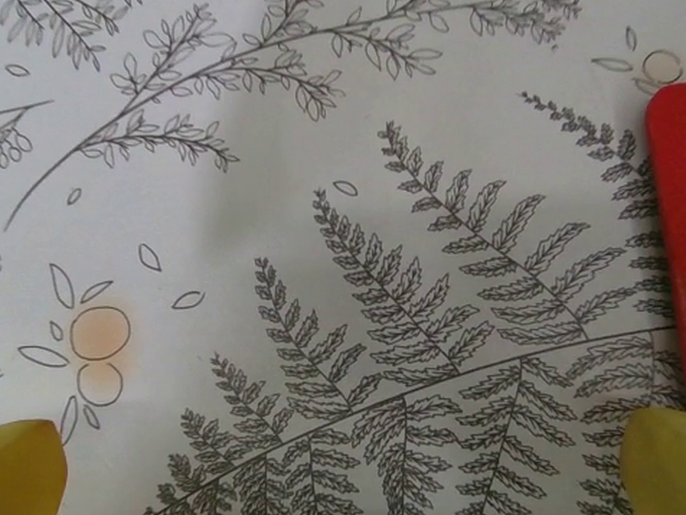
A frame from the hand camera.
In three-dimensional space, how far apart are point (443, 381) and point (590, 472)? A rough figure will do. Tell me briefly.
Just about 3 centimetres.

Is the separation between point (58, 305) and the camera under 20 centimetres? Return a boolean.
true

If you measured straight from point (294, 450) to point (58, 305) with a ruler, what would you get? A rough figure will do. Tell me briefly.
Straight line: 6 centimetres.

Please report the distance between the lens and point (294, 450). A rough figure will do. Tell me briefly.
Maybe 11 centimetres.

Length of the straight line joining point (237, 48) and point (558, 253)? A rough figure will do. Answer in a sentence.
I get 8 centimetres.

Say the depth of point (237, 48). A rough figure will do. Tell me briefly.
Roughly 12 centimetres from the viewpoint.

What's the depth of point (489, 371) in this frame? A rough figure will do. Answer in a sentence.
I'd estimate 11 centimetres.

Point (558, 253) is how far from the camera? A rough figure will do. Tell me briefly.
About 11 centimetres.

